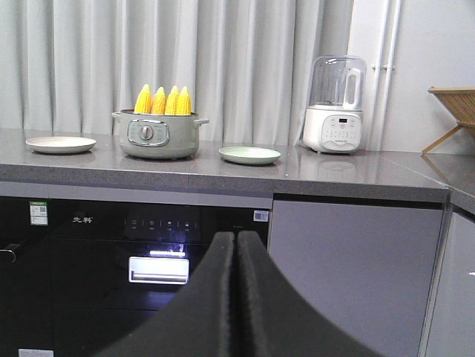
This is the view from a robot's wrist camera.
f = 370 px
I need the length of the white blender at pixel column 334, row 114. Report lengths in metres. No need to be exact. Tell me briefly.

0.4 m end to end.

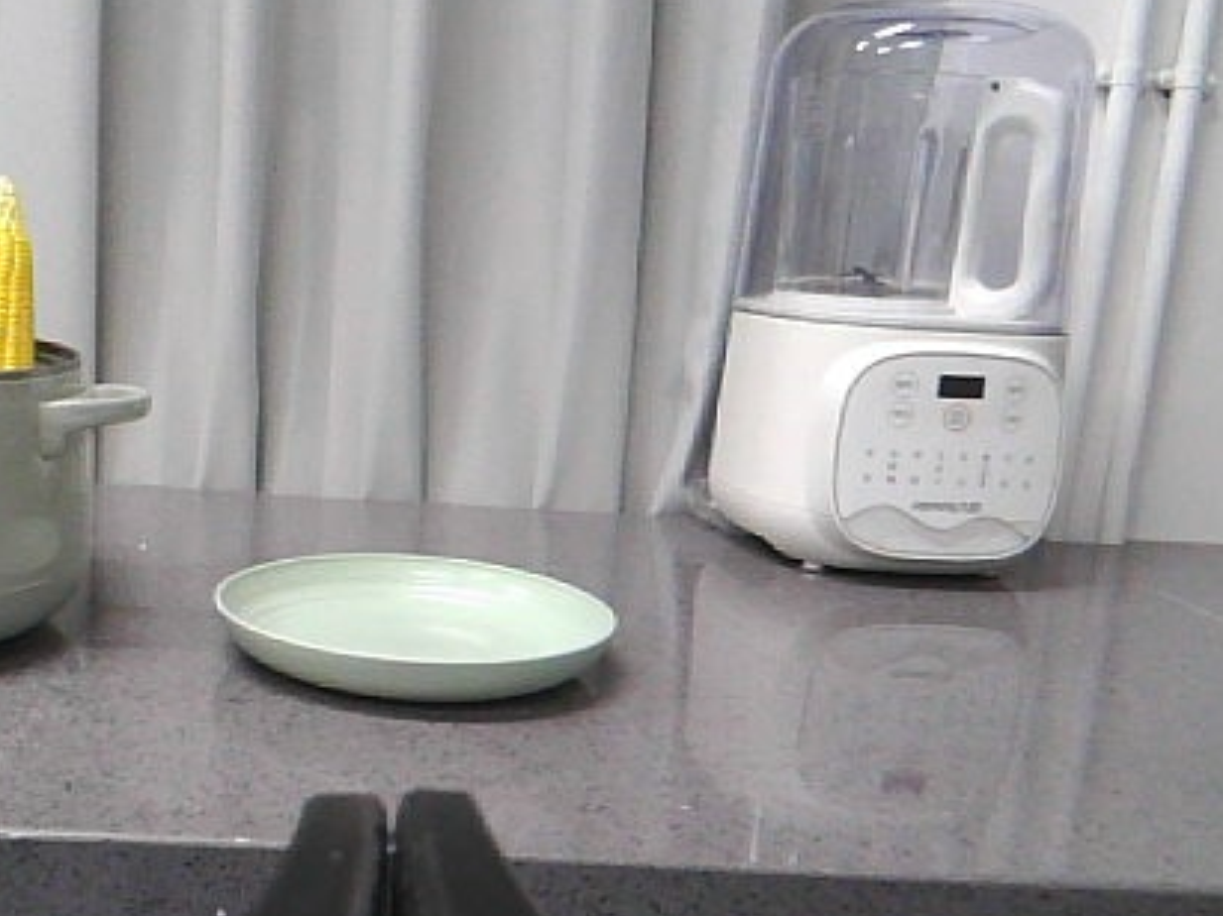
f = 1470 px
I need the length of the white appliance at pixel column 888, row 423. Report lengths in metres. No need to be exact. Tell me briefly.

0.4 m end to end.

